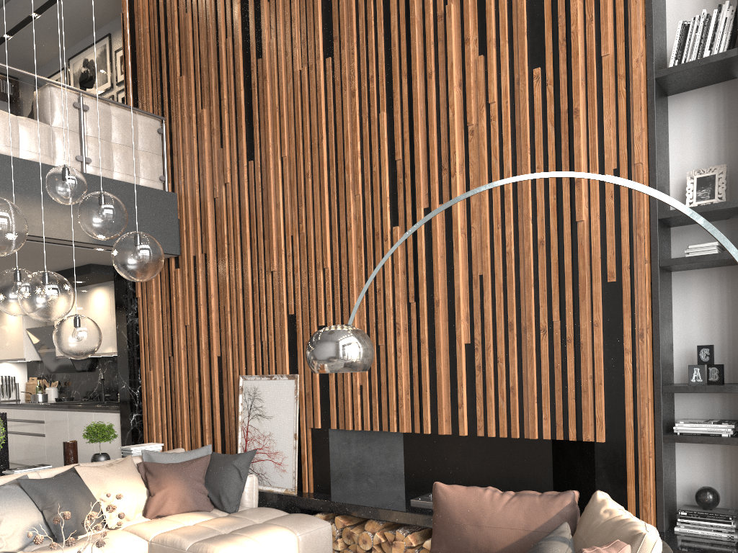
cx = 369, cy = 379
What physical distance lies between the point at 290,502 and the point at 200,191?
9.96ft

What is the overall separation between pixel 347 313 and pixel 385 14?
2201 mm

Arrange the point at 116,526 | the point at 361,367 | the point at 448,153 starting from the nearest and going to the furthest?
the point at 361,367, the point at 448,153, the point at 116,526

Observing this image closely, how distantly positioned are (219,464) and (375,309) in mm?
1838

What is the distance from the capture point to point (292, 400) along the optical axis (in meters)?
5.29

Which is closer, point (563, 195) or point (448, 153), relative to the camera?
point (563, 195)

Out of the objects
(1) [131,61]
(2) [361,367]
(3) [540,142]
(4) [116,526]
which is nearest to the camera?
(2) [361,367]

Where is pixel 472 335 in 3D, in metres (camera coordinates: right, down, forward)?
(0.71, -0.30, 4.30)

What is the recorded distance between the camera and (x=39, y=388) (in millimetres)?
8841

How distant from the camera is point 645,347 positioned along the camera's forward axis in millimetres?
3639

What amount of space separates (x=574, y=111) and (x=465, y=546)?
264cm

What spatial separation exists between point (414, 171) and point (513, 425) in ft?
6.38

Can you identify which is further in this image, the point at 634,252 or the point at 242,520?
the point at 242,520

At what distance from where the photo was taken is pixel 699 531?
3.70 metres

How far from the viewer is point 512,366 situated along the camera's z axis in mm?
4110

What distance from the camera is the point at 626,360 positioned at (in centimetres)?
368

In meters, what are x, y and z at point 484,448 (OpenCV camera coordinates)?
(0.88, 0.52, 4.78)

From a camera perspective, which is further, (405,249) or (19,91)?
(19,91)

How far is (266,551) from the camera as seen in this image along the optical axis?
13.8ft

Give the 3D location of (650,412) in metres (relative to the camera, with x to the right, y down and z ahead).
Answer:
(1.66, 0.20, 3.72)

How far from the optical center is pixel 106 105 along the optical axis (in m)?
5.71

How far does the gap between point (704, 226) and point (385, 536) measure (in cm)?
303

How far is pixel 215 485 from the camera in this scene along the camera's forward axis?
201 inches
